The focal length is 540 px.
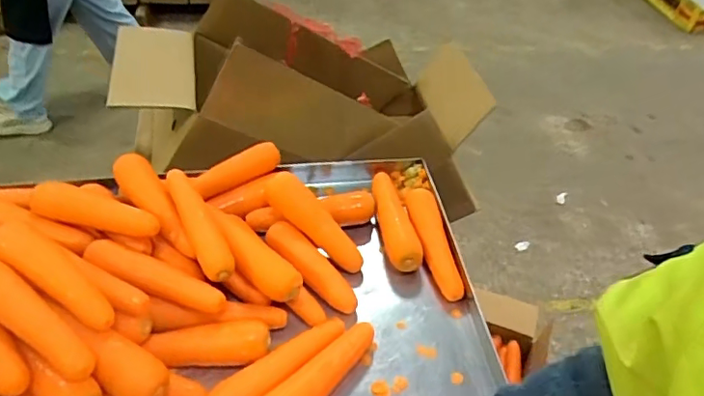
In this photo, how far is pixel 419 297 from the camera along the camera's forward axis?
0.675 metres

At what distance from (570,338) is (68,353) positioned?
1.715 metres

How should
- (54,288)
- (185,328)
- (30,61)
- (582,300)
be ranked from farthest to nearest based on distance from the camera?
(30,61)
(582,300)
(185,328)
(54,288)

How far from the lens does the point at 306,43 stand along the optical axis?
1.010 meters

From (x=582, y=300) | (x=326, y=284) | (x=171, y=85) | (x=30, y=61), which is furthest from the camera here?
(x=30, y=61)

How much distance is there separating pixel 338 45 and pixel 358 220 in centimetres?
43.0

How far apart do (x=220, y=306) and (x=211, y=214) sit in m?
0.114

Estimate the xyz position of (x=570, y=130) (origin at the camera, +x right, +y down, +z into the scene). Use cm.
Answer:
(106.7, -32.7, 266.0)

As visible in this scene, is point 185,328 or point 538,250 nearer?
point 185,328

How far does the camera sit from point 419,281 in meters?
0.690

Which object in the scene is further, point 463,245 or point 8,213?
point 463,245

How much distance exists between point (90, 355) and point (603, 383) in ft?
1.405

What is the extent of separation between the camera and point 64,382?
1.620 ft

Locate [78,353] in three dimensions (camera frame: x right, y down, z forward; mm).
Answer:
(-246, 140, 489)

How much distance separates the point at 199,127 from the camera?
84.3 centimetres

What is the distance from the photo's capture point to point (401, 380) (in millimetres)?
580

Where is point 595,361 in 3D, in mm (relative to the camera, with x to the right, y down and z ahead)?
(174, 117, 389)

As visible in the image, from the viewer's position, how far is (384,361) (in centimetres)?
60.1

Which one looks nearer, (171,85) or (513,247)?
(171,85)

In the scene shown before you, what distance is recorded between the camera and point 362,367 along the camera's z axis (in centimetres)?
59.5

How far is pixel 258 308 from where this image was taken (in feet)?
2.046

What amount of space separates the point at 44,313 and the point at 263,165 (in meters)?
0.339

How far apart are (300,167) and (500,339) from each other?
3.190 feet
